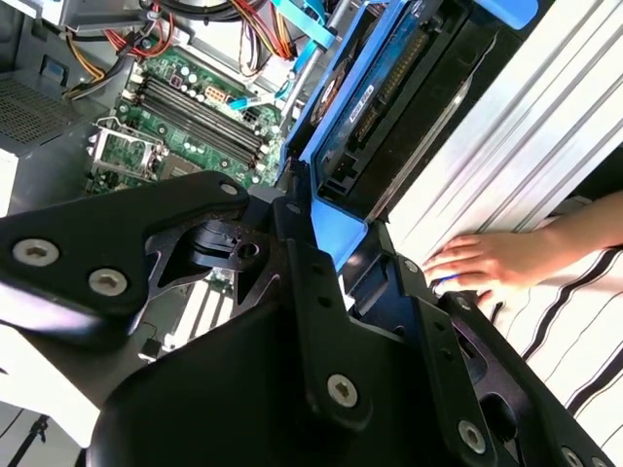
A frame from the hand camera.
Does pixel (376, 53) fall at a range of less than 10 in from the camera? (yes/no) yes
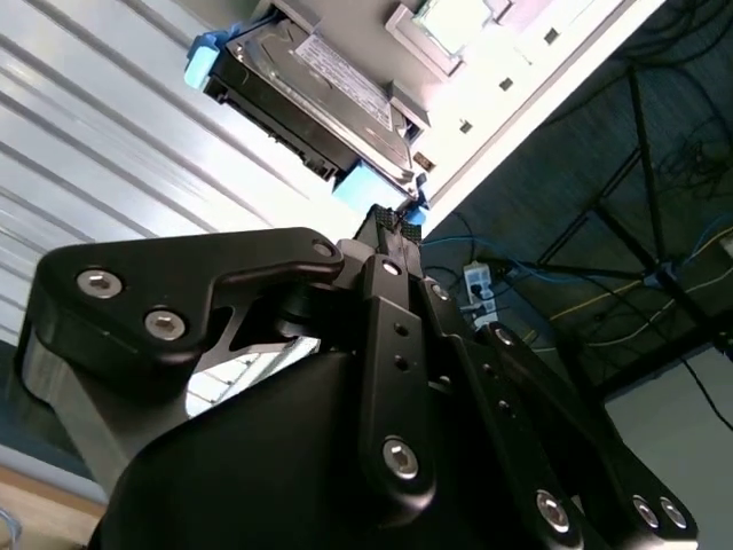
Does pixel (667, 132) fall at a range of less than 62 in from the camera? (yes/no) yes
